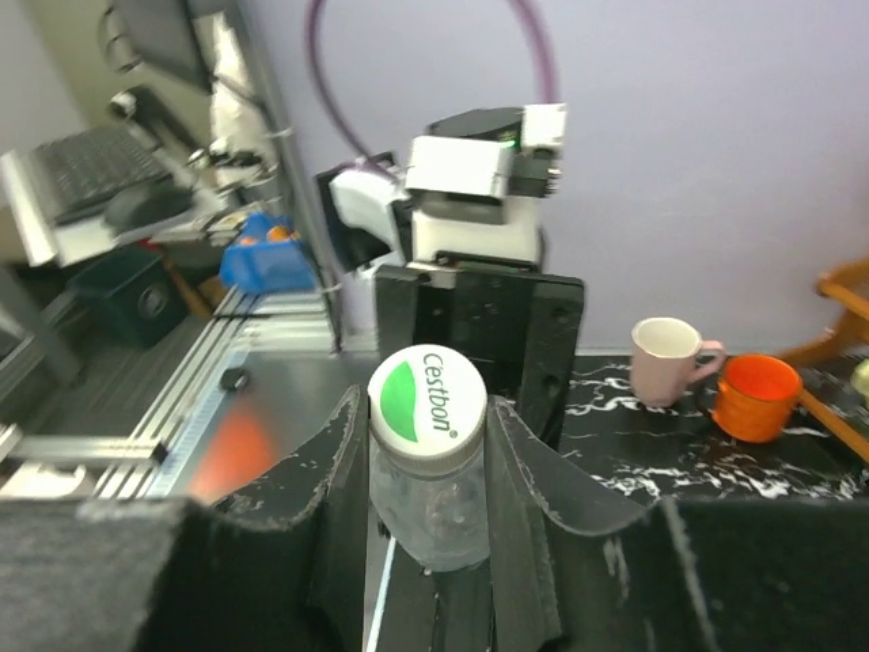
With the camera looking straight north, which compass direction, east or west, leads from the pink mug toward the cap at x=427, y=390?
A: west
B: east
A
Would the pink mug have to shift left in the image to move horizontally toward the cap at x=427, y=390?
A: yes
B: no
A
Would the cap at x=427, y=390 lead if the cap at x=427, y=390 and the pink mug got reeled in toward the camera together?
A: yes
B: no
A
Suppose a cable pulls the pink mug and the cap at x=427, y=390 toward the lens at the same speed. Does the pink mug arrive first?
A: no
B: yes
A
